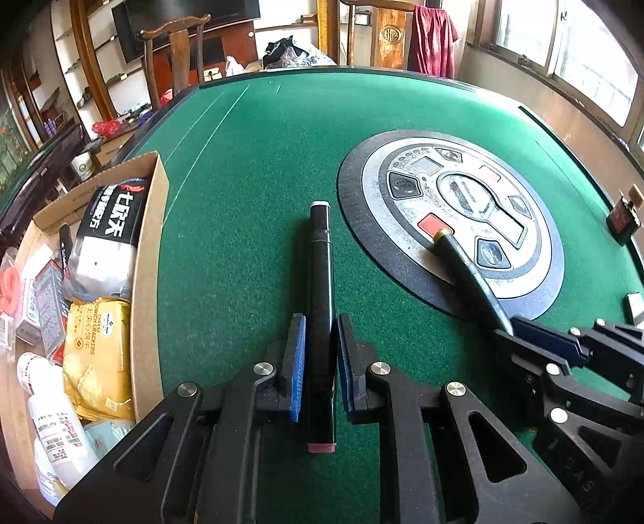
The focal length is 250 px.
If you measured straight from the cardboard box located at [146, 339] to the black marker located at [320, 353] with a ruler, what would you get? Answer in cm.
9.4 cm
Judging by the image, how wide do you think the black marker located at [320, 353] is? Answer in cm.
1.2 cm
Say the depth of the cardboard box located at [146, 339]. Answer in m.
0.106 m
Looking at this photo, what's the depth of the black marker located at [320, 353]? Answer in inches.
4.2 in
